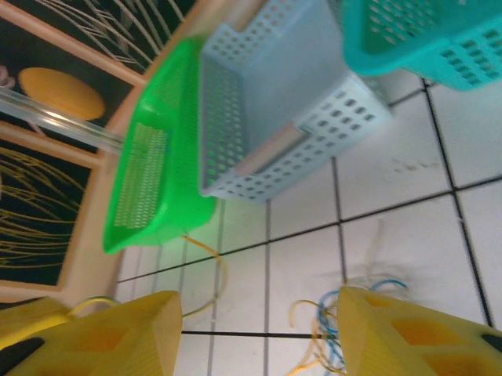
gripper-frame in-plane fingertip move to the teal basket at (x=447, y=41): 10 cm to the right, then 7 cm up
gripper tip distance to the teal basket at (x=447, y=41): 16 cm
